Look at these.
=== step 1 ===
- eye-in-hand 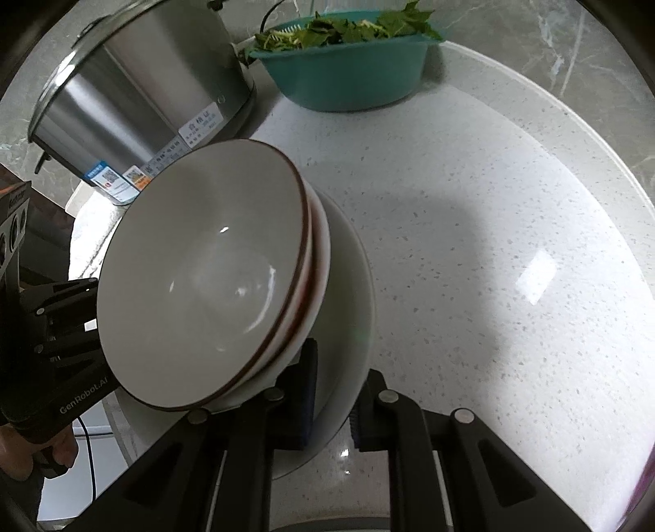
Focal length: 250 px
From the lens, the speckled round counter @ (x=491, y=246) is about 0.150 m away.
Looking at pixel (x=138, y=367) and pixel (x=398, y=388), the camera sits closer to pixel (x=138, y=367).
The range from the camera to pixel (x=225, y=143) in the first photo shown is 0.095 m.
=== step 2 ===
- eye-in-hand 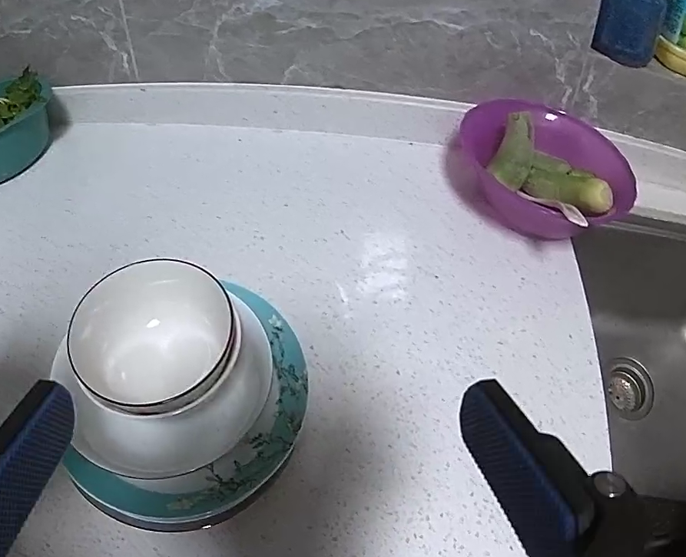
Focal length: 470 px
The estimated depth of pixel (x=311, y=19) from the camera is 0.485 m.
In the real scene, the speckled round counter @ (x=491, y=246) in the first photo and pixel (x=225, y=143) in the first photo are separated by 0.176 m, point to point.
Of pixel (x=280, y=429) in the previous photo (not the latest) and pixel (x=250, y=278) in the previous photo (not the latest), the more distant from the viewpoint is pixel (x=250, y=278) in the previous photo (not the latest).
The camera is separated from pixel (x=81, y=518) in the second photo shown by 0.279 m.
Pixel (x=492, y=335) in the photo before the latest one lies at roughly 0.134 m from the camera.
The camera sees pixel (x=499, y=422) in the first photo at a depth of 0.115 m.
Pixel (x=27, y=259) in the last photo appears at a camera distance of 0.431 m.
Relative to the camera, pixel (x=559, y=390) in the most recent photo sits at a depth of 0.379 m.
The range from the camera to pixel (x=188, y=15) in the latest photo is 0.486 m.
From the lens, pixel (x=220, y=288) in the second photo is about 0.300 m away.
